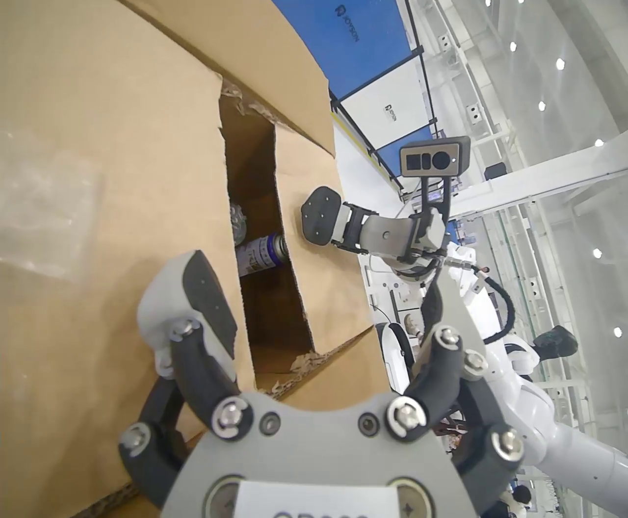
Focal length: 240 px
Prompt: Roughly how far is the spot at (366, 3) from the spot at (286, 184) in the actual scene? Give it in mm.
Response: 2627mm

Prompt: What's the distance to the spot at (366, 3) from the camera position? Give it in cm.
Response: 180.4cm

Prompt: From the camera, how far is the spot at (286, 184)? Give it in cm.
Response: 23.0cm

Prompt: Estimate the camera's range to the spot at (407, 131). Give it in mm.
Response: 3634mm

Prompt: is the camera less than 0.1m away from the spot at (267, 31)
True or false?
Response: false

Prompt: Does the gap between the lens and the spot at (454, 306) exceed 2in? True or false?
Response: true

